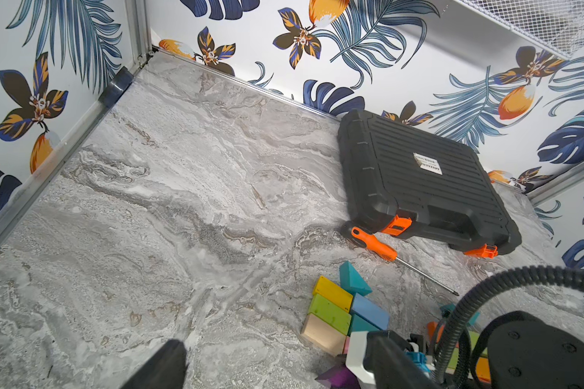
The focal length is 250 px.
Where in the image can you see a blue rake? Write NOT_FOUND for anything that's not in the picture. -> NOT_FOUND
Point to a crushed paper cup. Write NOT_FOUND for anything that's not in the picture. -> NOT_FOUND
Do you have the purple block in sight? -> yes
